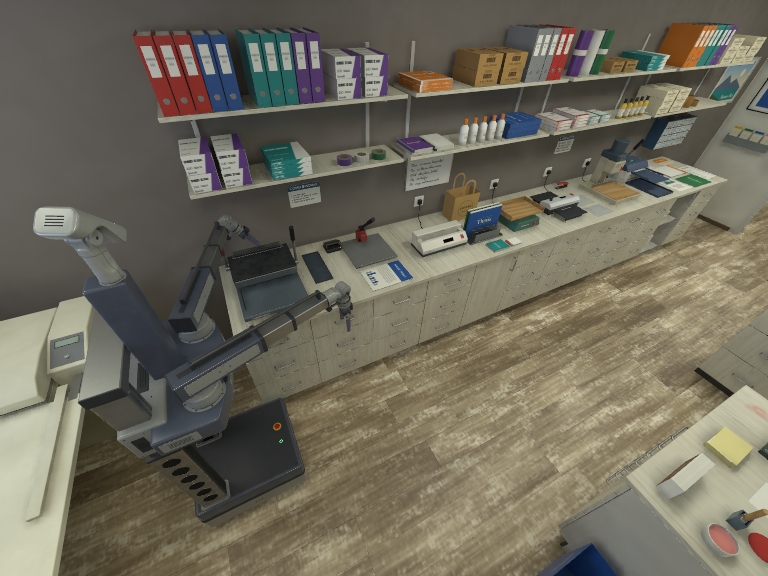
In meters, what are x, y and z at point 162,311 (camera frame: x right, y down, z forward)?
(-1.507, 0.160, 2.223)

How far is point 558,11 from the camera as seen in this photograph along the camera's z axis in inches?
85.28

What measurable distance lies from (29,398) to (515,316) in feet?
10.685

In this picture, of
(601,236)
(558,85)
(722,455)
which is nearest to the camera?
(722,455)

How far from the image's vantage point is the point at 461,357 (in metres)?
2.752

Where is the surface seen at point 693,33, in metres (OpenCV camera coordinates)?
(2.415, -1.986, 2.550)

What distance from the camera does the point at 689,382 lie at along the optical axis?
8.650 feet

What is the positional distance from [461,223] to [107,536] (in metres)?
3.019

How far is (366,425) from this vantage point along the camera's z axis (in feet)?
7.566

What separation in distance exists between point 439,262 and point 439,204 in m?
0.709

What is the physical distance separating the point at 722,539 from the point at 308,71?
2.457 metres

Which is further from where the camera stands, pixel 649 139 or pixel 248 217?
pixel 649 139

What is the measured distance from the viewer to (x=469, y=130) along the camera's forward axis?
7.185 ft

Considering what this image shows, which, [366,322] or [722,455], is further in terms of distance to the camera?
[366,322]

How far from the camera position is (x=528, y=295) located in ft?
10.104

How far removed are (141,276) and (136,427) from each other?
1.228 m

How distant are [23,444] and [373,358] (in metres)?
1.831

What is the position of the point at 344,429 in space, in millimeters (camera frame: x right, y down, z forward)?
(-276, 988, 2281)

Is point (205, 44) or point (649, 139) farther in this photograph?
point (649, 139)

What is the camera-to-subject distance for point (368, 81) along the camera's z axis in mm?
1651

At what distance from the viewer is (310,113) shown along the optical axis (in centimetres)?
186.9

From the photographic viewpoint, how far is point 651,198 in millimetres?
3112

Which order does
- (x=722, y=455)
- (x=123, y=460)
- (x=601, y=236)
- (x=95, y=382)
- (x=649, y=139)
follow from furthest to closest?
(x=649, y=139) > (x=601, y=236) > (x=123, y=460) > (x=722, y=455) > (x=95, y=382)
